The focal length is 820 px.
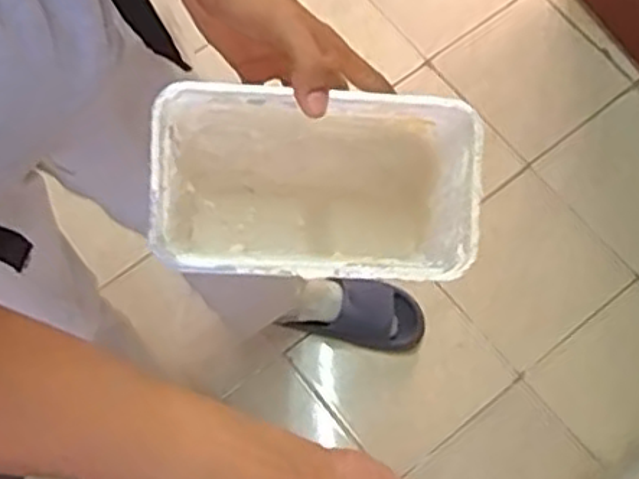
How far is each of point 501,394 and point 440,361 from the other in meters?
0.122

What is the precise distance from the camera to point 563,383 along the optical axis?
1405 mm

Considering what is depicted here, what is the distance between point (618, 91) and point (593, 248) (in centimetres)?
34.3

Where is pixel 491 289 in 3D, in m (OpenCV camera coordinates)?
(0.315, 0.093, 1.464)

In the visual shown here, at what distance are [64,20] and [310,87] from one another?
7.43 inches

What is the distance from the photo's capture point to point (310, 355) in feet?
4.696

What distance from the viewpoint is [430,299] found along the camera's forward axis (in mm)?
1441

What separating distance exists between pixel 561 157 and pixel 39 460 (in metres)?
1.345

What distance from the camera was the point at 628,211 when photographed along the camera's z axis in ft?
5.018

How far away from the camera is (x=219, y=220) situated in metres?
0.614

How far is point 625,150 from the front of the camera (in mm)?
1579

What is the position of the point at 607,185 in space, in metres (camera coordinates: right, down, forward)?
(0.560, -0.101, 1.556)

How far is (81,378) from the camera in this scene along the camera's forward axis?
1.394 ft

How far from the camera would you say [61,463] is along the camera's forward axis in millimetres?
413

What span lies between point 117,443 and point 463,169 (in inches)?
10.38

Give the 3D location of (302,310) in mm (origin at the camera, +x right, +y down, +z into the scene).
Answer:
(-26, 124, 1379)

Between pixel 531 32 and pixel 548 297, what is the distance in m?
0.563

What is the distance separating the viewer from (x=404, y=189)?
0.626 metres
